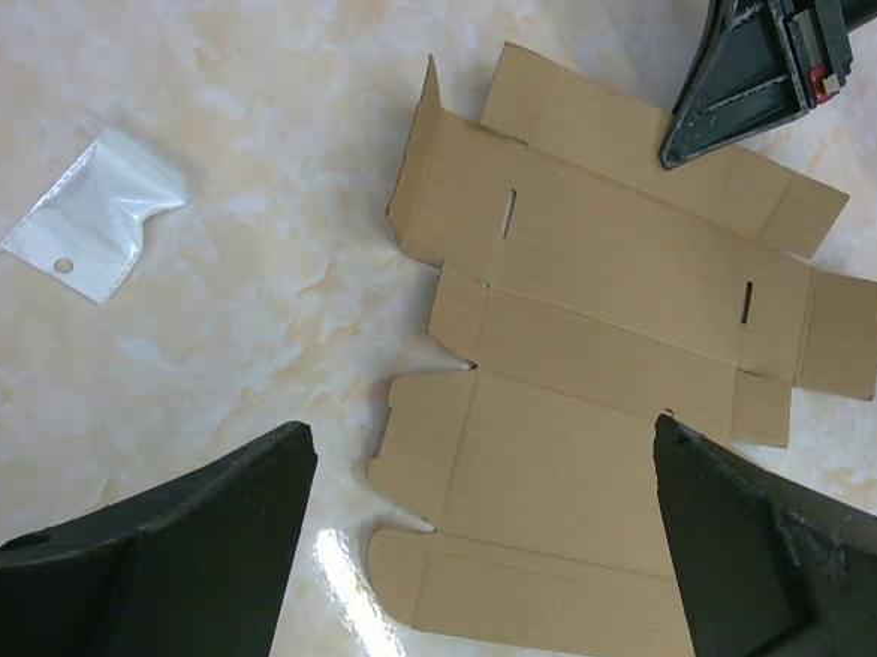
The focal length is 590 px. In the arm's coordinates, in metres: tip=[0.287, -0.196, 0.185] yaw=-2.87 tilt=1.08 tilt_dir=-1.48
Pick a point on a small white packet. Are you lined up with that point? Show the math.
Small white packet: at (81, 235)
Where the gripper would land if it went straight down: (380, 451)
Gap right in the image ≈ -0.145 m
Gap up in the image ≈ 0.098 m
Image right, in the arm's axes = (cos(yaw), sin(yaw)) = (cos(-2.87), sin(-2.87)) = (-0.963, -0.268)
Image up, in the arm's axes = (-sin(yaw), cos(yaw)) = (0.268, -0.963)
Move = gap right · image right + gap up · image up = -0.145 · (-0.963, -0.268) + 0.098 · (0.268, -0.963) = (0.166, -0.056) m
Goal = tip + move = (0.287, -0.196) + (0.166, -0.056) = (0.453, -0.252) m
Length of the move = √(0.166² + (-0.056)²) = 0.175 m
Lined up (within 0.02 m)? 0.175 ≥ 0.02, so no
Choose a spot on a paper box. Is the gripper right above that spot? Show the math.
Paper box: at (620, 291)
Where the gripper would land if it went straight down: (380, 451)
Gap right in the image ≈ 0.146 m
Gap up in the image ≈ 0.100 m
Image right, in the arm's axes = (cos(yaw), sin(yaw)) = (cos(-2.87), sin(-2.87)) = (-0.963, -0.268)
Image up, in the arm's axes = (-sin(yaw), cos(yaw)) = (0.268, -0.963)
Move = gap right · image right + gap up · image up = 0.146 · (-0.963, -0.268) + 0.100 · (0.268, -0.963) = (-0.114, -0.135) m
Goal = tip + move = (0.287, -0.196) + (-0.114, -0.135) = (0.173, -0.331) m
Length of the move = √((-0.114)² + (-0.135)²) = 0.177 m
Lined up (within 0.02 m)? 0.177 ≥ 0.02, so no
